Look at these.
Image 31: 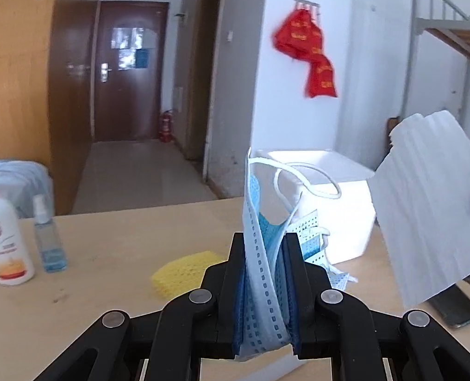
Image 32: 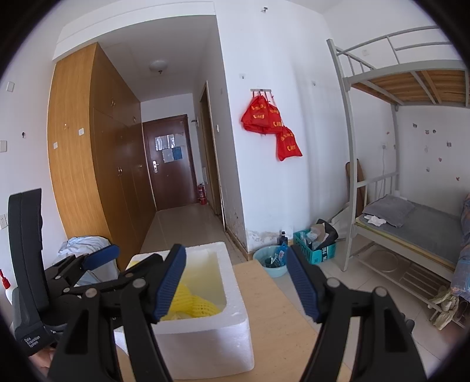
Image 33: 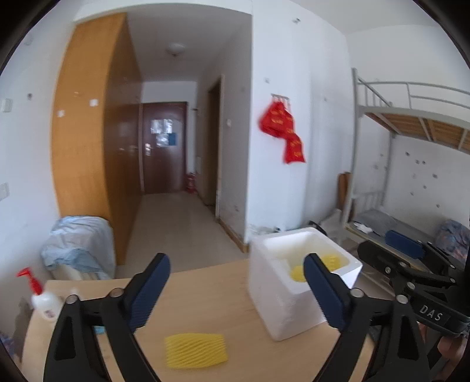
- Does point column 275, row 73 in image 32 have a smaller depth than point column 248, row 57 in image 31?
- Yes
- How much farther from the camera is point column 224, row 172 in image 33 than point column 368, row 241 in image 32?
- 0.707 m
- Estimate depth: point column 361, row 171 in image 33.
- 1.955 m
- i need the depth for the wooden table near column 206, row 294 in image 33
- 0.412 m
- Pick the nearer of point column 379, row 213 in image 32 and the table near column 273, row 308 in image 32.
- The table near column 273, row 308 in image 32
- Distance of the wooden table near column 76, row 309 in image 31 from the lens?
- 0.333 m
